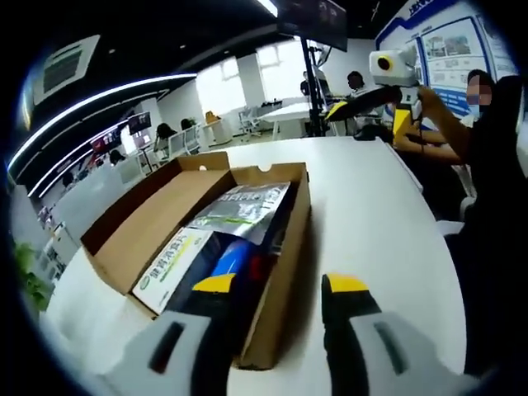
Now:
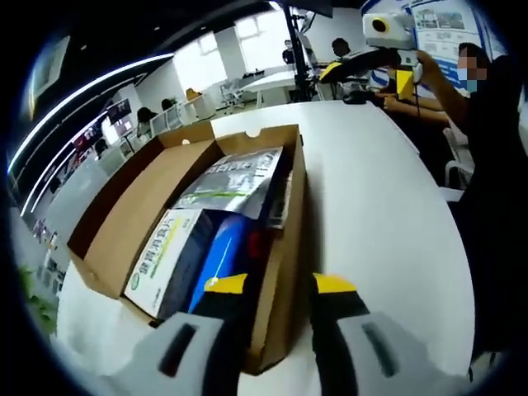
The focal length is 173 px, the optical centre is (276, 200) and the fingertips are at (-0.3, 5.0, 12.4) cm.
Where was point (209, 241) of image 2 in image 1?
[216, 259]
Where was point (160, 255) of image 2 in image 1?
[171, 264]
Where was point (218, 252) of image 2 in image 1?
[222, 269]
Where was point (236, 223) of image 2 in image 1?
[241, 247]
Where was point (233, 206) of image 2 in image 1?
[240, 232]
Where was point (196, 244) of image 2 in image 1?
[204, 260]
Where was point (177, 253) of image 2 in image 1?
[187, 265]
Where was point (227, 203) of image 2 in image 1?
[235, 228]
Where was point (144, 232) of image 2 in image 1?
[158, 242]
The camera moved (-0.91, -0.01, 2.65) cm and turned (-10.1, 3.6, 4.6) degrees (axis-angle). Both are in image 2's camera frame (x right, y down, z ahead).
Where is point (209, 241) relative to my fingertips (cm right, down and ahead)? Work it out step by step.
Same point in image 1: (216, 259)
Lens distortion: small
With the camera's turn undone = (216, 259) rotated by (10.1, -3.6, -4.6) degrees = (210, 232)
Disparity in y = 232 − 241 = -9 px, too small to triangulate
Estimated depth ≈ 16.7 cm
Right of the camera ≈ -6.9 cm
Down from the camera ≈ 4.3 cm
Offset = (right, down, depth) − fingertips = (-6.9, 4.3, 16.7) − (-0.3, 5.0, 12.4) = (-6.6, -0.7, 4.3) cm
Between the fingers? no
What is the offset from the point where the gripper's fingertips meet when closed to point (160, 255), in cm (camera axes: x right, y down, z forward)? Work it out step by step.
Same point in image 1: (171, 264)
Lens distortion: too large to triangulate
Estimated depth ≈ 13.1 cm
Right of the camera ≈ -10.9 cm
Down from the camera ≈ 5.2 cm
Offset = (right, down, depth) − fingertips = (-10.9, 5.2, 13.1) − (-0.3, 5.0, 12.4) = (-10.6, 0.2, 0.7) cm
Between the fingers? no
